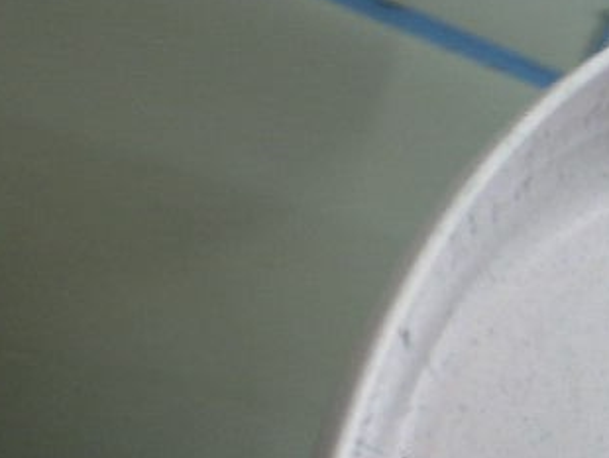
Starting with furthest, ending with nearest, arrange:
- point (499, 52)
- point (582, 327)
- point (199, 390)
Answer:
point (499, 52), point (199, 390), point (582, 327)

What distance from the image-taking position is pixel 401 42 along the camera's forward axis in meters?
0.375

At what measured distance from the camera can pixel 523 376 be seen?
203mm

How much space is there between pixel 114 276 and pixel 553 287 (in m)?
0.185

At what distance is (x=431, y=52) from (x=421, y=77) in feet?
0.037

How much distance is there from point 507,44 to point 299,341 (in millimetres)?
154

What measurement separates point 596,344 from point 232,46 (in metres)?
0.187

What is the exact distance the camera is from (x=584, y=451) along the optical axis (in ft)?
0.689

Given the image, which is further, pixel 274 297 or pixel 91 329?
pixel 274 297

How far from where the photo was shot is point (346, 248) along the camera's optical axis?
0.382m

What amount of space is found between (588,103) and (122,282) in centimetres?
20.4

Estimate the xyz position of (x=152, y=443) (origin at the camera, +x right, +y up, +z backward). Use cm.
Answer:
(-6.0, -8.4, -36.1)

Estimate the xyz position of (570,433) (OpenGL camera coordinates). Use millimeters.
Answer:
(58, -44, -209)

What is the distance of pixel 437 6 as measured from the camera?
37.9 centimetres

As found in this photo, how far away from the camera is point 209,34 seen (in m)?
0.340

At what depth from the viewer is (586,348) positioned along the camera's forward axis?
0.211 meters

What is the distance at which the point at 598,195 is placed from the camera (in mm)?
211

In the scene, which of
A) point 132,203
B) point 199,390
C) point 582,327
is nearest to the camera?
point 582,327

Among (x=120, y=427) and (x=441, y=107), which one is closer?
(x=120, y=427)

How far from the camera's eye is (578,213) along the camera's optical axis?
0.689ft

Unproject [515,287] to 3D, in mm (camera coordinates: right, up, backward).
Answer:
(45, -12, -203)

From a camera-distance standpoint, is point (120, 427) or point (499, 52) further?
point (499, 52)

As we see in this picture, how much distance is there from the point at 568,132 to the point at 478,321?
0.044m
